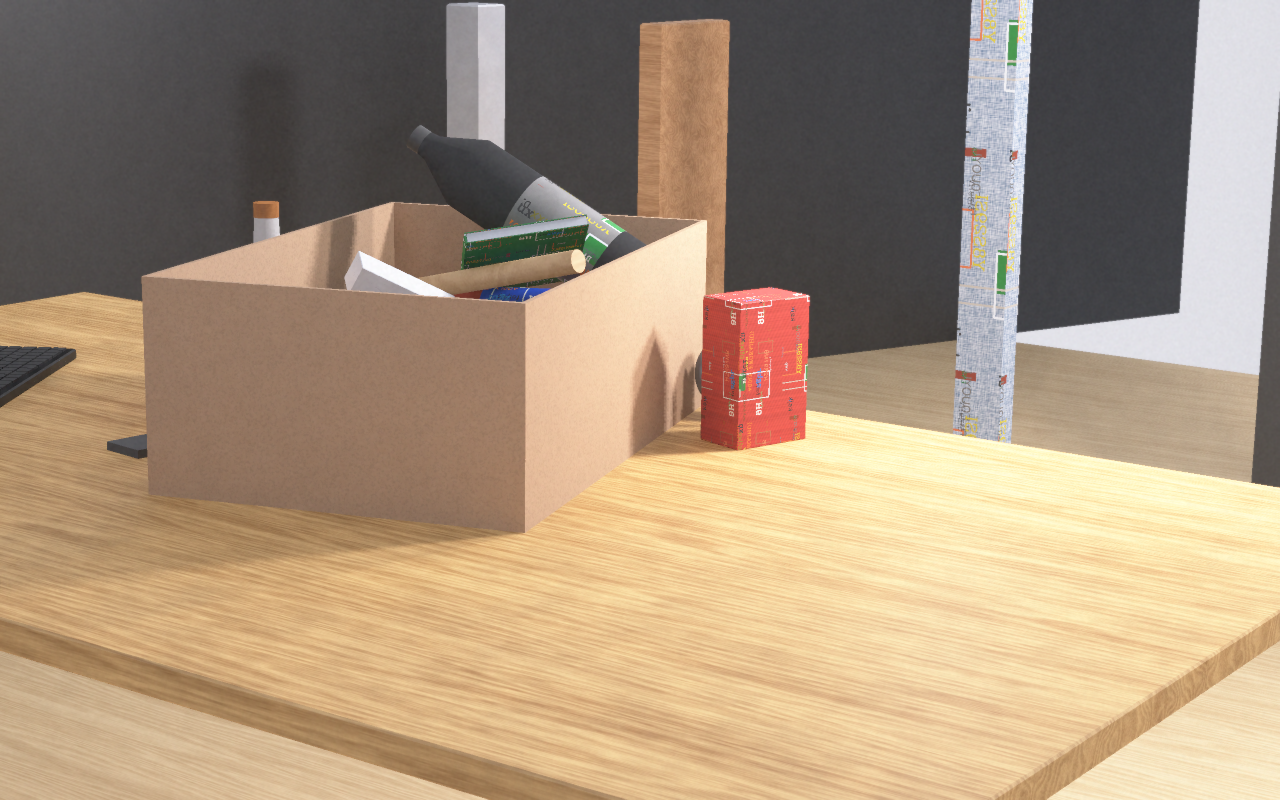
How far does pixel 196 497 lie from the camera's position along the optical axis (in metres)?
2.282

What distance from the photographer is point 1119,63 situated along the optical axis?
7.360 meters

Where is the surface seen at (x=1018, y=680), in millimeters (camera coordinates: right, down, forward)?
(293, 217, 1789)

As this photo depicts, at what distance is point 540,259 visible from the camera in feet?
7.958

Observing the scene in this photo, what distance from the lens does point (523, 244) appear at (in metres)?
2.499

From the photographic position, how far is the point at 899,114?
6903mm

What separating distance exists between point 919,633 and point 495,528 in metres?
0.472

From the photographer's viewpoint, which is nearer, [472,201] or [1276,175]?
[472,201]

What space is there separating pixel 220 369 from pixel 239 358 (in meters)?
0.024

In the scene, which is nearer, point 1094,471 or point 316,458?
point 316,458

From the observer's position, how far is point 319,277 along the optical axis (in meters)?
2.620

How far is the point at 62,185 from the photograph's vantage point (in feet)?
18.126

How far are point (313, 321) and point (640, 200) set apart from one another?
2.678m

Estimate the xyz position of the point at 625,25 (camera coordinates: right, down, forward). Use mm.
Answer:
(-40, -1025, 6313)

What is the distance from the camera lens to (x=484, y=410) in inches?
85.32

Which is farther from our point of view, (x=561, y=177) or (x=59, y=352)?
(x=561, y=177)

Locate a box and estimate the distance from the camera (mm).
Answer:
[754,367], 2505 mm

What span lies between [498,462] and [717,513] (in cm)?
23.1
